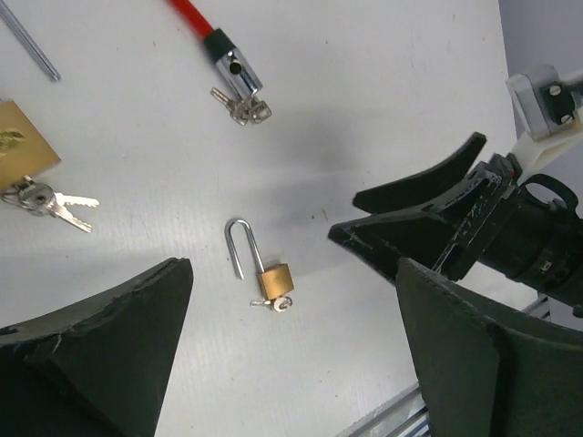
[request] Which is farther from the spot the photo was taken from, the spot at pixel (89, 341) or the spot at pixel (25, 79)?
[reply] spot at pixel (25, 79)
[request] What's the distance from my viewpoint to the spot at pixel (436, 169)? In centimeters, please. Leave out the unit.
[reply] 30.3
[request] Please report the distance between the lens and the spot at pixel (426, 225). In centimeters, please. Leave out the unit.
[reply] 23.9
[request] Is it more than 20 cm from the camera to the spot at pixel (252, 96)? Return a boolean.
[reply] True
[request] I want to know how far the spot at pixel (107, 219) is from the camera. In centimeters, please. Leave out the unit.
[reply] 26.1
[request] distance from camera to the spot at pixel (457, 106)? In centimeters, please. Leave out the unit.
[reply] 54.1
